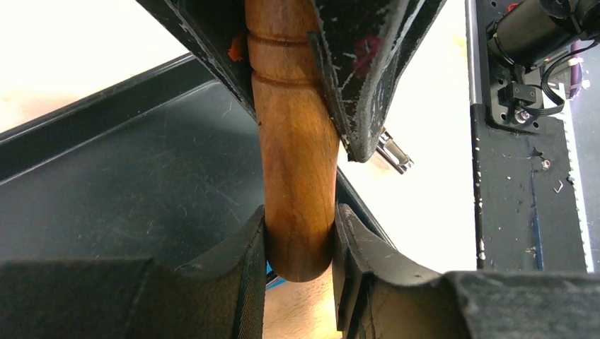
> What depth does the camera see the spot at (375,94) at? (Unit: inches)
3.2 in
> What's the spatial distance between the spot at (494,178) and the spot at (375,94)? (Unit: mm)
270 mm
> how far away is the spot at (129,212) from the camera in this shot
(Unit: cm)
20.4 cm
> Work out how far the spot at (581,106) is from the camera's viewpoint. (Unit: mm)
349 mm
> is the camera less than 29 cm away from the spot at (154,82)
Yes
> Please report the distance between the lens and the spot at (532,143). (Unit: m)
0.313 m
